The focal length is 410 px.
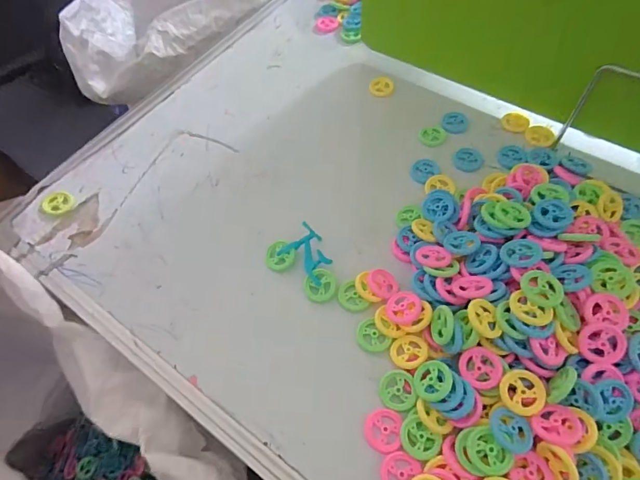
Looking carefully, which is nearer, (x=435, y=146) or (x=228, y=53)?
(x=435, y=146)

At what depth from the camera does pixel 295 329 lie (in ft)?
1.16

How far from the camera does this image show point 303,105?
501mm

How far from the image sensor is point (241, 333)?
1.126 feet

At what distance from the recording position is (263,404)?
32.2cm

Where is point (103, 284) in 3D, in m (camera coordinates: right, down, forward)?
(-0.206, 0.043, 0.387)

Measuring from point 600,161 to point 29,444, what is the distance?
82.8cm

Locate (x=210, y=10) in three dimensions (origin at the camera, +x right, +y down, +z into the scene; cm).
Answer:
(-15.3, -32.2, 57.1)

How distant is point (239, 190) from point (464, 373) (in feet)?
0.92

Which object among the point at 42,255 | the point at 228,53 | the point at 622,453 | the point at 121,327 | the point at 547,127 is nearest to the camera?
the point at 622,453

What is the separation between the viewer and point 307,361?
13.58 inches

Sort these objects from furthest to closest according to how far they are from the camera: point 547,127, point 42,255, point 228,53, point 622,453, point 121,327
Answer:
point 228,53 > point 547,127 > point 42,255 > point 121,327 > point 622,453

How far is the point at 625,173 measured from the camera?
1.421ft

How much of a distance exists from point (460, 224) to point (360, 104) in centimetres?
21.1

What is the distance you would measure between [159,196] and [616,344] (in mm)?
425

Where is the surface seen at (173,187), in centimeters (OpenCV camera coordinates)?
(-15.8, -5.6, 44.0)

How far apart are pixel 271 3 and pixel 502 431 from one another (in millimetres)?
615

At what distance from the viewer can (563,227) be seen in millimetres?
334

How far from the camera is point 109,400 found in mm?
366

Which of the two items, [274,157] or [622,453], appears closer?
[622,453]

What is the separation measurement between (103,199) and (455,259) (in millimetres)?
366

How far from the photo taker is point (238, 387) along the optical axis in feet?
1.07

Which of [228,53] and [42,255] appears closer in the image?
[42,255]
